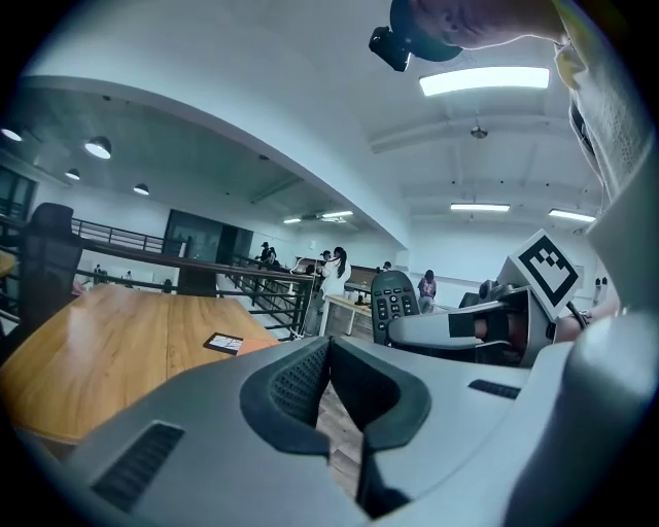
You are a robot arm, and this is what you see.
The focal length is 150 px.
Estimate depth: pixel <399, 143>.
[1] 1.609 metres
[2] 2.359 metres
2
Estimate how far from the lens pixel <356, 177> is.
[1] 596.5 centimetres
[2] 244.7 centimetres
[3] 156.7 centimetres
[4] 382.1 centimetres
2
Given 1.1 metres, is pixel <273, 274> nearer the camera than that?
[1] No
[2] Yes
1
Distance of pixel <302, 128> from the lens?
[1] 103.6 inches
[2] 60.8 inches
2
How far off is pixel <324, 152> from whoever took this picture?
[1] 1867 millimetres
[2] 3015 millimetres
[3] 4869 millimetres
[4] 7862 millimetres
1
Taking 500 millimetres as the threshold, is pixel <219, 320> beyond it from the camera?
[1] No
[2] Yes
2
